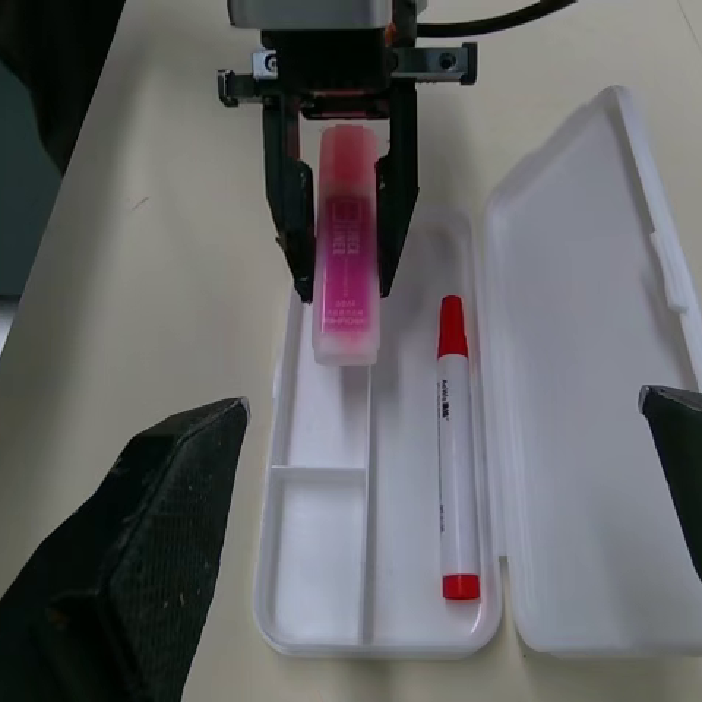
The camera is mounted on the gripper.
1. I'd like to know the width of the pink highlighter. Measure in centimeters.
2.4 cm
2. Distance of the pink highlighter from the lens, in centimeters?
21.6 cm
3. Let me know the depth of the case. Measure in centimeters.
21.2 cm
